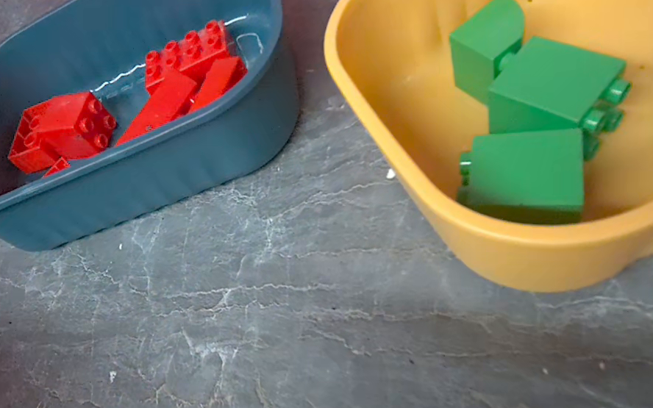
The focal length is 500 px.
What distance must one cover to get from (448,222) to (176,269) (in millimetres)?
165

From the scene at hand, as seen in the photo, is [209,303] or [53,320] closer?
[209,303]

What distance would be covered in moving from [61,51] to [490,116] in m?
0.31

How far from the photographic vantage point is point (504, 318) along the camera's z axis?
21.7 centimetres

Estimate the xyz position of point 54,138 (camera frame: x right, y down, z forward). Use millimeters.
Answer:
(-196, -44, 333)

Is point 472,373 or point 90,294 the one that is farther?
point 90,294

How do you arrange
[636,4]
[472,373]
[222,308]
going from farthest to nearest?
[636,4] → [222,308] → [472,373]

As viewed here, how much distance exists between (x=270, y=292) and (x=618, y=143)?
0.542ft

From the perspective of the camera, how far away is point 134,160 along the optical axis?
251 mm

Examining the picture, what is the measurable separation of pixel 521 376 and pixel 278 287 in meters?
0.11

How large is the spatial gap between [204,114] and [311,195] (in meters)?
0.07

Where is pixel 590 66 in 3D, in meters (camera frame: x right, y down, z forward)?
(0.102, -0.050, 0.225)

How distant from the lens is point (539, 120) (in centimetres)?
22.7

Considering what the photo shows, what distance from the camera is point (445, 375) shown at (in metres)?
0.21

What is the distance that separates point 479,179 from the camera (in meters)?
0.21

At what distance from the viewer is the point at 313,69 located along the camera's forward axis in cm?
32.8

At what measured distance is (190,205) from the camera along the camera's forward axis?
29.9 centimetres

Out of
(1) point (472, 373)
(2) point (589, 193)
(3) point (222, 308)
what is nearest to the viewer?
(1) point (472, 373)

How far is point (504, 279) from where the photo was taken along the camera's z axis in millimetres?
206

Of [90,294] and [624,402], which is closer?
[624,402]

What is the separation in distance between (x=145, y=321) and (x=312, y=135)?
0.14m

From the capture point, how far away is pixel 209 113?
0.770 ft

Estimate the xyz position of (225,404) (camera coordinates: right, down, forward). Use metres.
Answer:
(-0.049, 0.090, 0.226)
